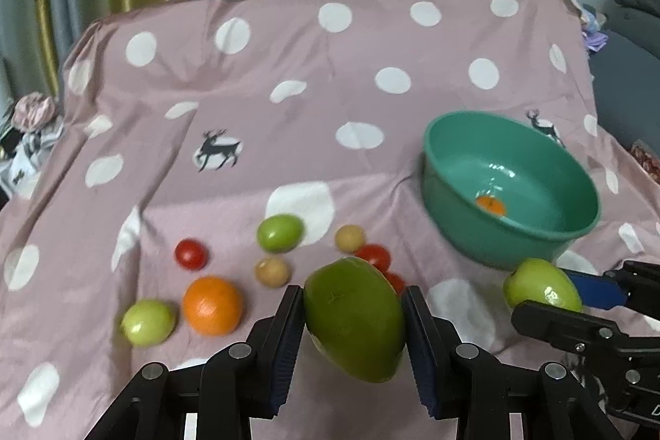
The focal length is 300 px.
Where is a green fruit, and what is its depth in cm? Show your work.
Pixel: (352, 306)
Endpoints: (317, 342), (399, 301)
Apparent size = √((399 − 317)² + (342 − 301)²) = 92 px
Actual size ≈ 3.3 cm
Distance from the camera = focal length × actual size / apparent size = 300 × 3.3 / 92 = 10.8 cm
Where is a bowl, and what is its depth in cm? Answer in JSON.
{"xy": [478, 154], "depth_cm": 37.0}
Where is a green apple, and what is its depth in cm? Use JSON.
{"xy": [149, 321], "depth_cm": 18.0}
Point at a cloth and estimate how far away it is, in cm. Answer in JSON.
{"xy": [319, 86], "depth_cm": 50.5}
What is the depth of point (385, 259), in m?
0.25
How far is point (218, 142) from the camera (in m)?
0.39
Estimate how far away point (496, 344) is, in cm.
18.4
